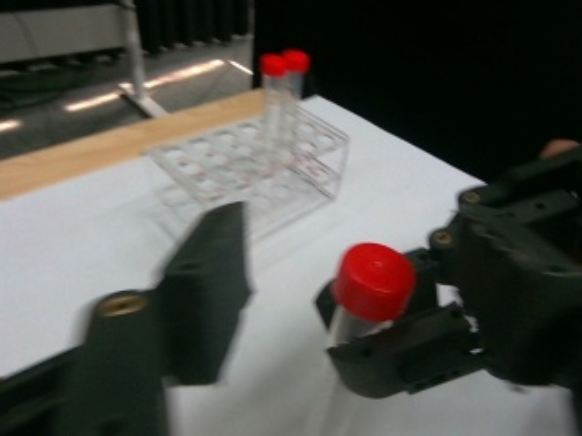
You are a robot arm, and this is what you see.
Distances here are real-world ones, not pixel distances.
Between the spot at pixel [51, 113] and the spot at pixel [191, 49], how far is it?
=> 0.947 m
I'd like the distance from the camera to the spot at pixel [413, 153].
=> 0.486 m
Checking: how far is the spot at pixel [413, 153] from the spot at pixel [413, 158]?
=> 0.013 m
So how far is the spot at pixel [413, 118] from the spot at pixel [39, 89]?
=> 1.622 m
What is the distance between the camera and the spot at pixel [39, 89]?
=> 1.783 m
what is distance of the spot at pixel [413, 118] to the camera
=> 1.095 m
